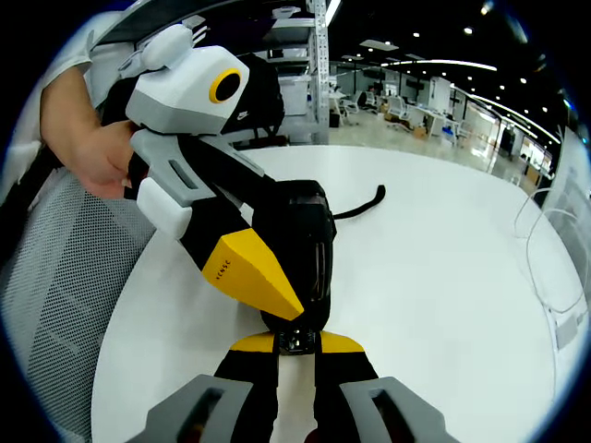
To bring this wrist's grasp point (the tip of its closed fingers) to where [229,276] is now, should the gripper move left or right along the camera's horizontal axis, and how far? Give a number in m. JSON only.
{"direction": "left", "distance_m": 0.034}

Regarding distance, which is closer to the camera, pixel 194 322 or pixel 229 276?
pixel 229 276

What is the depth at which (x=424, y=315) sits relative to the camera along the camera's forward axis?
0.439 feet

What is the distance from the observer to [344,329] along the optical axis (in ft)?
0.442

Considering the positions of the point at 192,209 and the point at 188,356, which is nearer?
the point at 192,209

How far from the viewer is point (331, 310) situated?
14.7 centimetres

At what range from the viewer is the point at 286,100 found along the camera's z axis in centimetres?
88.6

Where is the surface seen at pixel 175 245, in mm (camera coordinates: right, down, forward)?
(-149, 13, 206)

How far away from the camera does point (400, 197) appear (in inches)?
10.28

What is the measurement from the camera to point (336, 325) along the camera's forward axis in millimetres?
138

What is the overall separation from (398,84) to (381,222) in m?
5.687

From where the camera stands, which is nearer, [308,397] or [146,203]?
[146,203]

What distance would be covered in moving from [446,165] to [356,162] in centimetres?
27.8

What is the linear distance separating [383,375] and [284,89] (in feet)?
3.771

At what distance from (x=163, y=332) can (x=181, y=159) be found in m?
0.144

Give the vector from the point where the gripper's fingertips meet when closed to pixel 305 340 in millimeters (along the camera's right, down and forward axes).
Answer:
(0, 4, -15)

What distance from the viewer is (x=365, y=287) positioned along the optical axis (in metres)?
0.160

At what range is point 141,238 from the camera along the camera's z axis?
216mm

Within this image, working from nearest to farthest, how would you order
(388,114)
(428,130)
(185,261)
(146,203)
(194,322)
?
(146,203) → (194,322) → (185,261) → (428,130) → (388,114)

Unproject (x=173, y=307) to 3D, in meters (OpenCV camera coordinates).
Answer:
(-0.116, 0.068, 0.146)

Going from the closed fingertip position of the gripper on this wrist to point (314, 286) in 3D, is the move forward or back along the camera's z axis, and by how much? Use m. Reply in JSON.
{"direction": "back", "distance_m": 0.021}

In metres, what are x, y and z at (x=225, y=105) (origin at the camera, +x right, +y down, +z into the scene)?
(-0.048, -0.086, 0.103)

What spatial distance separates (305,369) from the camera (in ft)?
0.373

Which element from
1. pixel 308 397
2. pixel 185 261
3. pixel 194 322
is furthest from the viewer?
pixel 185 261

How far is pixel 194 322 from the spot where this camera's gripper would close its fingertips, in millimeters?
94

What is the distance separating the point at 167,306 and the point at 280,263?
0.436 feet

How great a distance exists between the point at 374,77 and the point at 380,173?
216.67 inches
